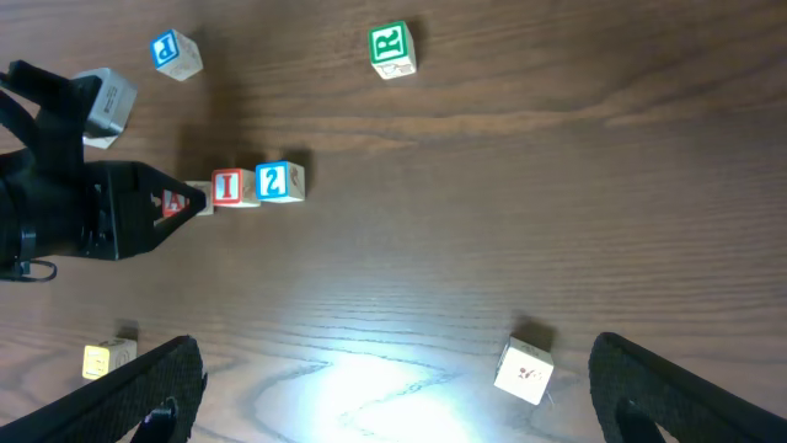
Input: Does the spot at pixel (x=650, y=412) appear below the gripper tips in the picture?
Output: yes
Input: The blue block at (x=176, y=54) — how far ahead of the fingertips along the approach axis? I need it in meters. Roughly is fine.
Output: 0.31 m
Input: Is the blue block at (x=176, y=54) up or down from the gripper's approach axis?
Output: up
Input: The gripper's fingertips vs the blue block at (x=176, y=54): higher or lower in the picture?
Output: lower
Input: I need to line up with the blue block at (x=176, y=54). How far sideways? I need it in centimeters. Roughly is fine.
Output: left by 19 cm
